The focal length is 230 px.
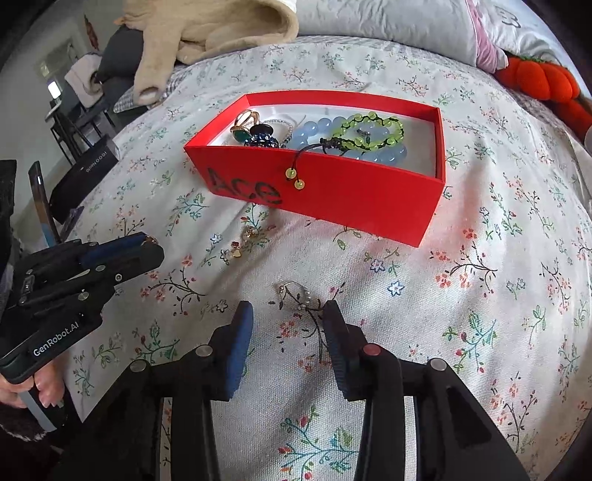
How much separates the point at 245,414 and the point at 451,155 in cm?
26.7

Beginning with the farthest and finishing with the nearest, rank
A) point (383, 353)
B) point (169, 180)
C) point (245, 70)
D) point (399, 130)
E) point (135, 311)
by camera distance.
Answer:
point (245, 70)
point (169, 180)
point (135, 311)
point (399, 130)
point (383, 353)

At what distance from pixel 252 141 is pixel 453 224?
0.16 metres

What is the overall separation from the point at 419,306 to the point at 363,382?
2.79 inches

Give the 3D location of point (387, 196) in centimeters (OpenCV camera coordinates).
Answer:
(5.2, -2.8, 11.0)

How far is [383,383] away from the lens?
0.194 feet

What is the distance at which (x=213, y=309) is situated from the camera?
13.5cm

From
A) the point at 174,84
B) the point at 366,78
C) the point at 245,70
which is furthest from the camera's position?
the point at 174,84

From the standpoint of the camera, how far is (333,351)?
85 mm

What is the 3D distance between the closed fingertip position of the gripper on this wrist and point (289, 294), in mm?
11

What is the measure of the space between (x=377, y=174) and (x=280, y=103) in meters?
0.14

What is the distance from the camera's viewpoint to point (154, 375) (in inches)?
2.53

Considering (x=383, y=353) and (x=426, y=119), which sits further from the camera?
(x=426, y=119)

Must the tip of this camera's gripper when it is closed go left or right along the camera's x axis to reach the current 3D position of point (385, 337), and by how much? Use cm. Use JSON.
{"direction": "right", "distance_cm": 5.1}

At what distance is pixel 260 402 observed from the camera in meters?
0.10

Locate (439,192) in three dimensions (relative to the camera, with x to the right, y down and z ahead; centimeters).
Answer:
(7.2, -2.7, 8.9)

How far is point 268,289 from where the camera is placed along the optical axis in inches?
5.31

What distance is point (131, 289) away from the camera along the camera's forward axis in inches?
6.11

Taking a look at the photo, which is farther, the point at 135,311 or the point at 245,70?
the point at 245,70

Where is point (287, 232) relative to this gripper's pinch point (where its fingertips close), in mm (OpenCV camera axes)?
(-2, -48, 26)

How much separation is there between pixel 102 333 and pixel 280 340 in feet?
0.52

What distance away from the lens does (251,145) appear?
5.64 inches

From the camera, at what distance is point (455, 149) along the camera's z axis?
0.566ft

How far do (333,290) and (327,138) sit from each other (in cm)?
10.6

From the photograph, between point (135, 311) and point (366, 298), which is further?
point (135, 311)

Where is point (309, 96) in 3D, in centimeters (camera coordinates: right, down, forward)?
(1.7, -13.4, 16.5)

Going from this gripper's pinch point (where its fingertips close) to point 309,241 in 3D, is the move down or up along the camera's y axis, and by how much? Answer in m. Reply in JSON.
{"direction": "up", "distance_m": 0.042}
